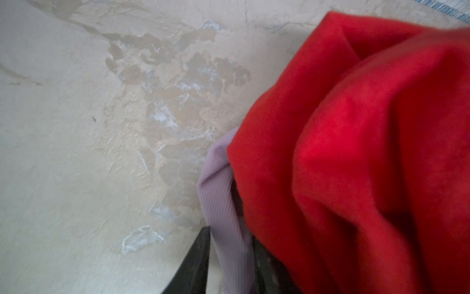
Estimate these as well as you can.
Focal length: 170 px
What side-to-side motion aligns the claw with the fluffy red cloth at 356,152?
Right by 42 millimetres.
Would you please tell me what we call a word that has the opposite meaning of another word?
An antonym.
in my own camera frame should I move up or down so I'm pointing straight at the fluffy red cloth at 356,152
Up.
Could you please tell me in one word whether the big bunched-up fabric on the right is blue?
Red.
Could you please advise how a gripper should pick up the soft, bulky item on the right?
Pinch one of its raised folds gently and lift it slowly so it doesn't snag.
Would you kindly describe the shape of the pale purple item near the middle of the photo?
It is a long, narrow strip that bends over near its top.
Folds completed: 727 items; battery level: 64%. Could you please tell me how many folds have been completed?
727 items.
